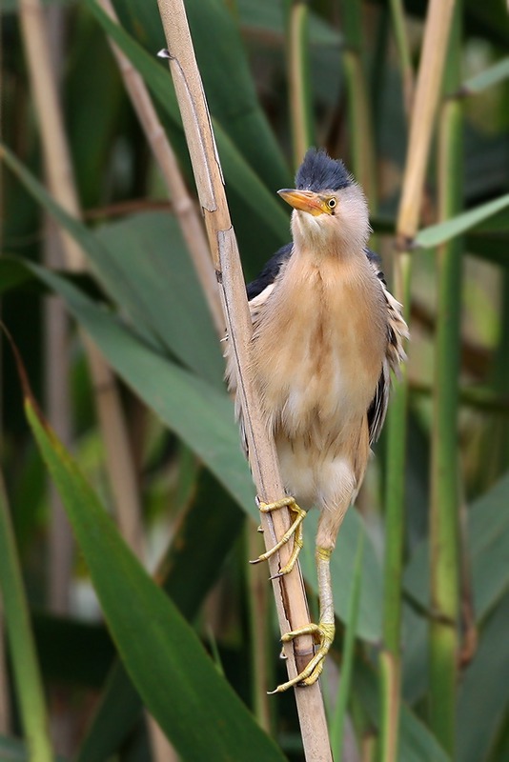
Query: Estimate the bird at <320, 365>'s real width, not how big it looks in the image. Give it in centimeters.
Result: 8.7 cm
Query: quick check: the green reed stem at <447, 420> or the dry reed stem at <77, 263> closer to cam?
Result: The green reed stem
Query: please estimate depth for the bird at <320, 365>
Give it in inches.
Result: 33.2 in
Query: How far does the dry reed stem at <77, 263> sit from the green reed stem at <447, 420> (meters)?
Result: 0.314 m
